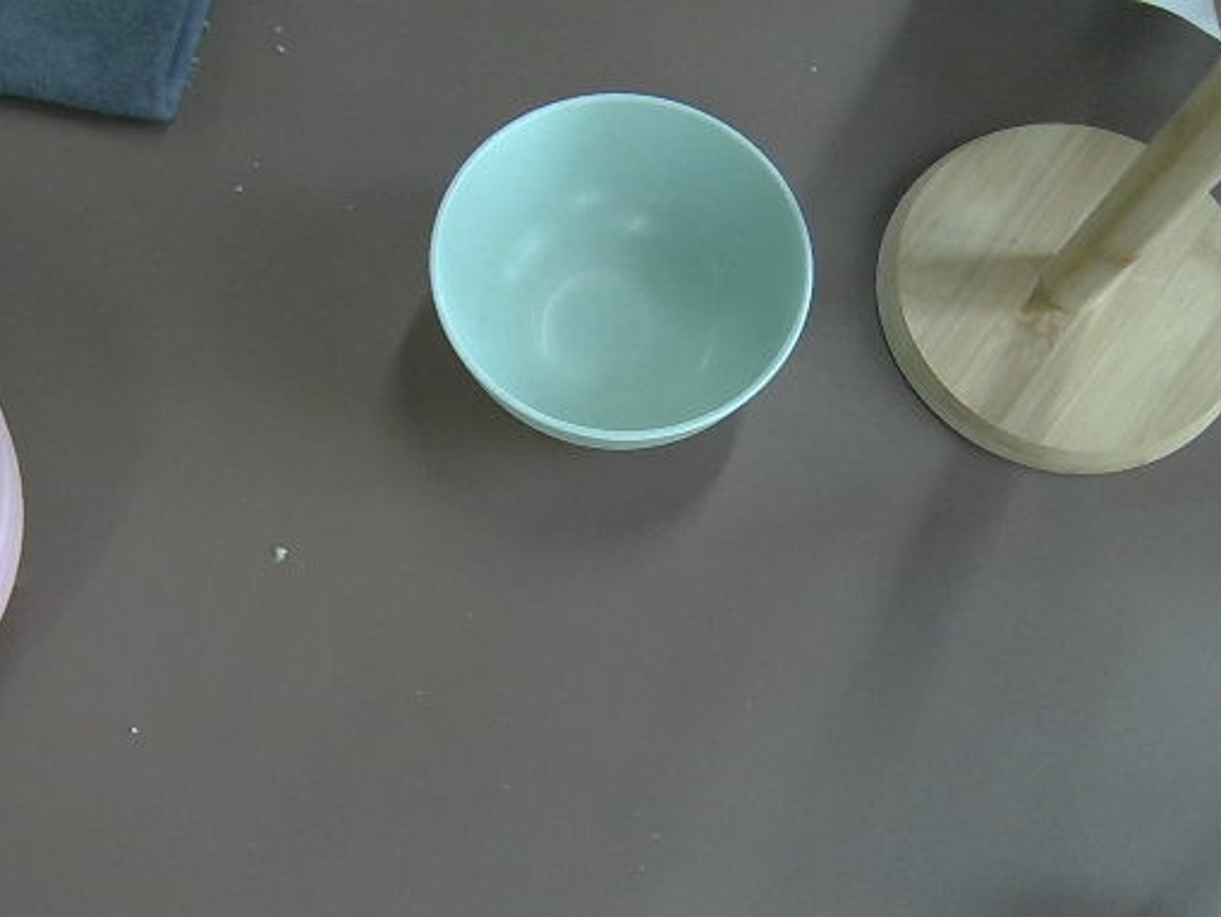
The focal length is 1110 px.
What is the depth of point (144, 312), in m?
0.441
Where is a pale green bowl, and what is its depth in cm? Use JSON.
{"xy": [616, 432], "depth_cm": 37.1}
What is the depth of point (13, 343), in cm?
43.7
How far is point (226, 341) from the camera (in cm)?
43.9
